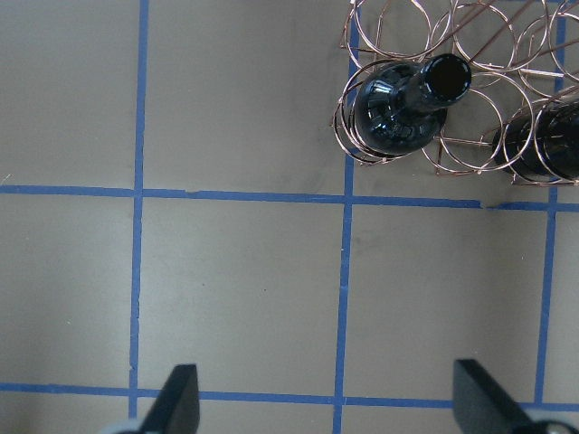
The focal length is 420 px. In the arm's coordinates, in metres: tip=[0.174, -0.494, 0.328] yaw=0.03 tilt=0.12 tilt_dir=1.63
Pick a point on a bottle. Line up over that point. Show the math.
Bottle: at (404, 97)
Spot straight below the gripper: (304, 270)
Gap right in the image ≈ 0.066 m
Gap up in the image ≈ 0.138 m
Image right, in the arm's axes = (cos(yaw), sin(yaw)) = (cos(0.03), sin(0.03)) = (1.000, 0.030)
Image up, in the arm's axes = (-sin(yaw), cos(yaw)) = (-0.030, 1.000)
Move = gap right · image right + gap up · image up = 0.066 · (1.000, 0.030) + 0.138 · (-0.030, 1.000) = (0.062, 0.140) m
Target = tip + move = (0.174, -0.494) + (0.062, 0.140) = (0.236, -0.354) m
Distance to move = √(0.062² + 0.140²) = 0.153 m
Lined up before moving (within 0.02 m)? 0.153 ≥ 0.02, so no
